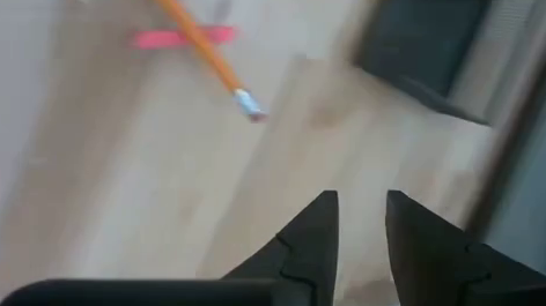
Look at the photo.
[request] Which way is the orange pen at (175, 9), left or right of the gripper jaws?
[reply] Left.
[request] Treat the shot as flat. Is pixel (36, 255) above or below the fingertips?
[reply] Below.
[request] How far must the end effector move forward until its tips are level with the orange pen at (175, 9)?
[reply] Around 10.1 cm.
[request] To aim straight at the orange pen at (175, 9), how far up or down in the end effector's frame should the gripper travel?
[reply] 5.1 cm up.
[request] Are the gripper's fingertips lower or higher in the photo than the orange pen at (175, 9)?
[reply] Lower.
